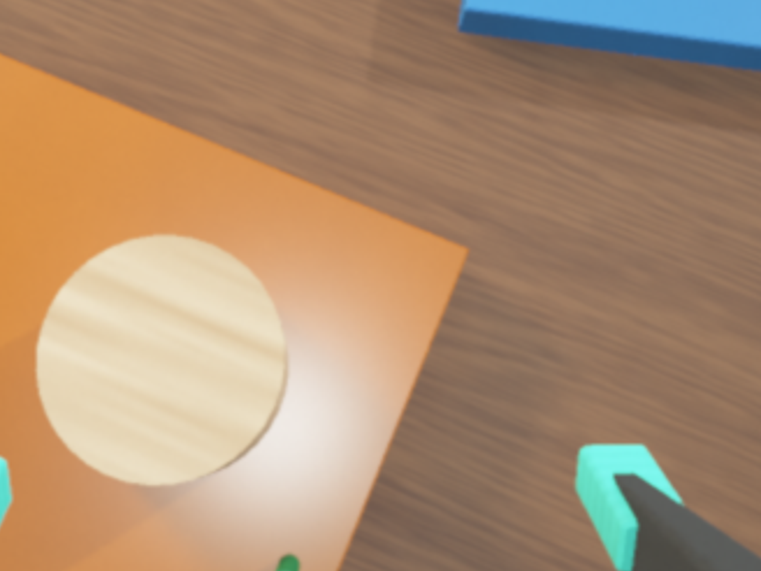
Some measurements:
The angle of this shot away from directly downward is 10 deg.
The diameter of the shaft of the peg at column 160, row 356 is 4.6 centimeters.
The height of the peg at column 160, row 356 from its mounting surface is 2.3 centimeters.
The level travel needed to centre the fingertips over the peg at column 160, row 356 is 3.3 centimeters.
